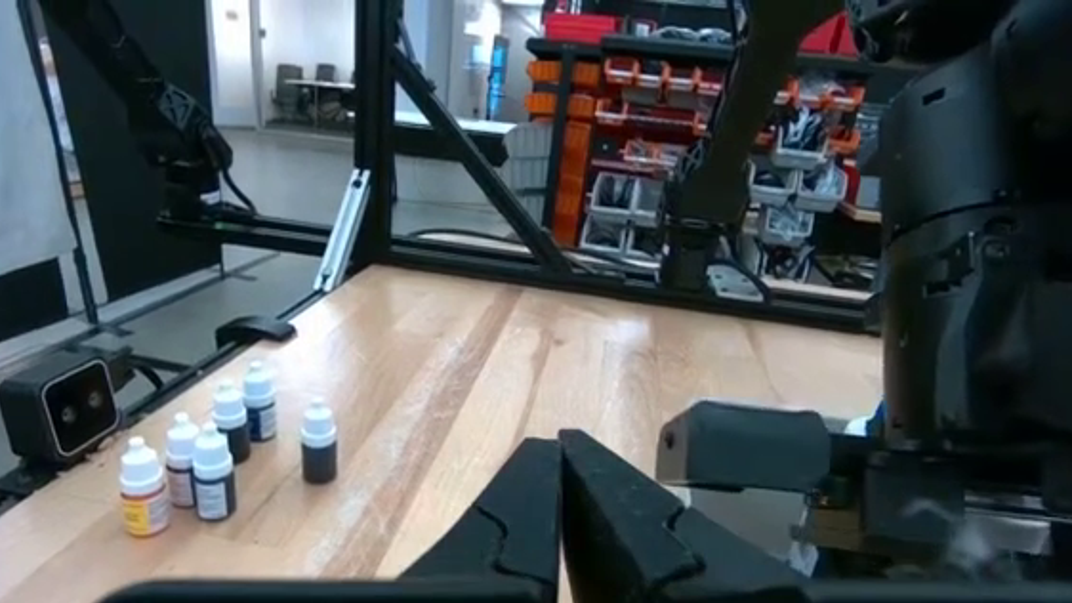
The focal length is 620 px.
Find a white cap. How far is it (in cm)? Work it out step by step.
Location: (317, 432)
Endpoints: (319, 399), (319, 447)
Apparent size = 447 - 399 = 48 px
True size ~ 2.5 cm
Depth = focal length * true size / apparent size = 620 * 2.5 / 48 = 32.3 cm
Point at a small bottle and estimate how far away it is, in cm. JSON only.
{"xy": [144, 487], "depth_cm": 28.3}
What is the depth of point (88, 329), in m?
2.41
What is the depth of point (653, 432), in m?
0.43
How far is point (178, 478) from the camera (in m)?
0.31
